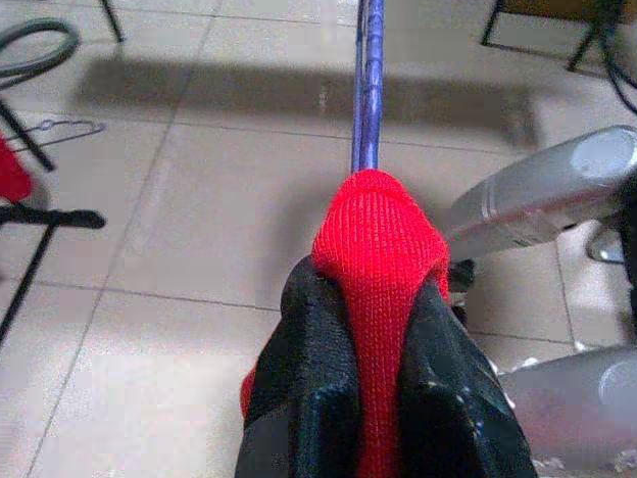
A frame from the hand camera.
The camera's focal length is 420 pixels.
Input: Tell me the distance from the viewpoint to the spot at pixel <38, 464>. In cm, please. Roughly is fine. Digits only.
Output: 79
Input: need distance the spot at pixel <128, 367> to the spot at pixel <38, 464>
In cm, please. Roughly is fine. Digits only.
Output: 22
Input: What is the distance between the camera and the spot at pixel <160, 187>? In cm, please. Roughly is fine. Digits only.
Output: 110
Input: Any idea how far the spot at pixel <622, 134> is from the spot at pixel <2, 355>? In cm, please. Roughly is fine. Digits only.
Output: 115
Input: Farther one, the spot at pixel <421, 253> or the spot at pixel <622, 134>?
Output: spot at pixel <622, 134>
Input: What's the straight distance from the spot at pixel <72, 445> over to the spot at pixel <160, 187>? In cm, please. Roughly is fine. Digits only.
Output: 62
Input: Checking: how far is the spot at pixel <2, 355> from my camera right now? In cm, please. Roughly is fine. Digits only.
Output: 89
